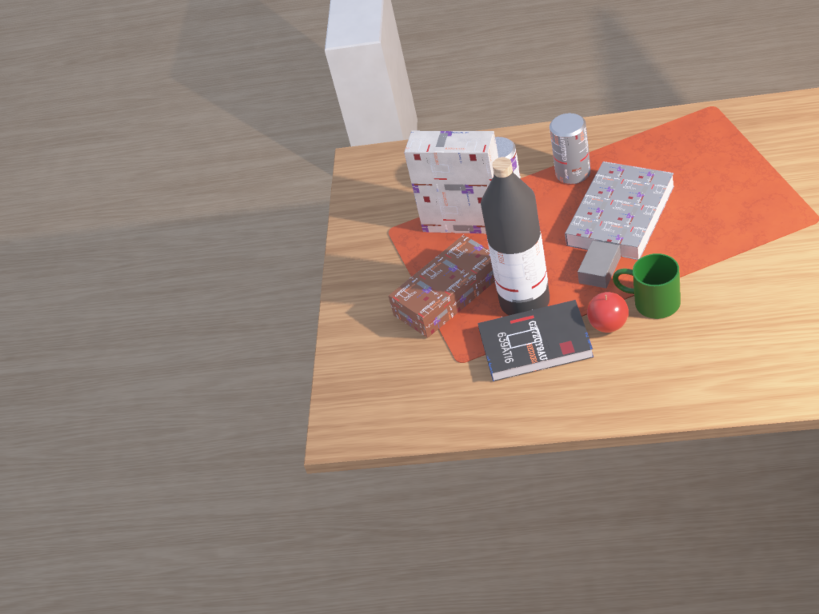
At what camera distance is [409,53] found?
4.255m

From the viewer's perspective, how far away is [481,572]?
9.369ft

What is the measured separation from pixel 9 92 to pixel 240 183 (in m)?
1.136

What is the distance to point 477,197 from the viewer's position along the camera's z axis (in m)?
2.275

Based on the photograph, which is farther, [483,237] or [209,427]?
[209,427]

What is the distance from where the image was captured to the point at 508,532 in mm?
2914

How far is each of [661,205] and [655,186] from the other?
0.037 m

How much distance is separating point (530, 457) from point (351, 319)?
943 millimetres

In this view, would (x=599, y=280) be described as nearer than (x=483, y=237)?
Yes

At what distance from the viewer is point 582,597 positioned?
2.767m

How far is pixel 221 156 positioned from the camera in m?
4.060

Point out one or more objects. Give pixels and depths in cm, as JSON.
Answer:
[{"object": "can", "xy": [570, 148], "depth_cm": 232.1}]

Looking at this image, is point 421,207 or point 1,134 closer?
point 421,207

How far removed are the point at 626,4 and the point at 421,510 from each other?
6.698ft

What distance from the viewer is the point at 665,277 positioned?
2.150 metres

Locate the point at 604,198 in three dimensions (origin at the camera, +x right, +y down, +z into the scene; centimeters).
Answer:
(35.0, -19.5, 230.0)

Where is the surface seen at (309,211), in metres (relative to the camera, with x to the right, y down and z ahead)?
(-0.296, -0.284, 3.800)

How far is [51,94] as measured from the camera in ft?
14.678
